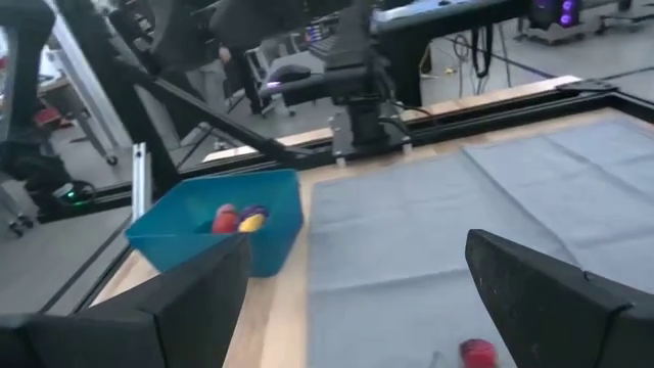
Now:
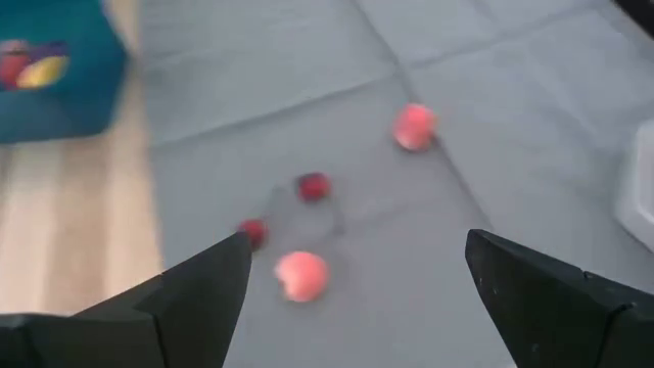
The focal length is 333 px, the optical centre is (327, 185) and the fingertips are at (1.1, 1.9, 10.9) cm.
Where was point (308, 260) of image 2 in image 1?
out of view
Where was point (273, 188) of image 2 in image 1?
[433, 352]
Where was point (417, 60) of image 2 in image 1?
[577, 240]
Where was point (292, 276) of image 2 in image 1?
out of view
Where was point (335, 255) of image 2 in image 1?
out of view
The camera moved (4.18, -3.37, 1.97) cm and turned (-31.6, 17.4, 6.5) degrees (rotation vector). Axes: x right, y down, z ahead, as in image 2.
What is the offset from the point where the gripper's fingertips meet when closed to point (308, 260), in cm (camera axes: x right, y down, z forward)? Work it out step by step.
Match in image 1: out of view, so can't triangulate
Estimated depth ≈ 20.9 cm
Right of the camera = (x − centre x) × depth ÷ focal length = (308 − 327) × 20.9 ÷ 333 = -1.2 cm
Down from the camera = (y − centre y) × depth ÷ focal length = (260 − 185) × 20.9 ÷ 333 = 4.7 cm
From the fingertips = (right, down, depth) − fingertips = (-1.2, 4.7, 20.9) − (1.1, 1.9, 10.9) = (-2.3, 2.8, 10.0) cm
Is that point where the fingertips would close? no
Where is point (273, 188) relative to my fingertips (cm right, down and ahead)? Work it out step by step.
Match in image 1: (433, 352)
Lens distortion: small
With the camera's turn undone = (433, 352) rotated by (31.6, -17.4, -6.5) degrees = (327, 147)
Disparity in x = 327 − 273 = 54 px
Pixels from centre = 327 − 327 = 0 px
Depth = (focal length × move right − pixels from centre × move ahead) ÷ disparity = (333 × 4.18 − 0 × 1.97) ÷ 54 = (1391.94 − 0) ÷ 54 = 1391.94 ÷ 54 = 25.8 cm
Right of the camera = (x − centre x) × depth ÷ focal length = (273 − 327) × 25.8 ÷ 333 = -4.2 cm
Down from the camera = (y − centre y) × depth ÷ focal length = (188 − 185) × 25.8 ÷ 333 = 0.2 cm
From the fingertips = (right, down, depth) − fingertips = (-4.2, 0.2, 25.8) − (1.1, 1.9, 10.9) = (-5.3, -1.7, 14.9) cm
Is that point where the fingertips would close? no
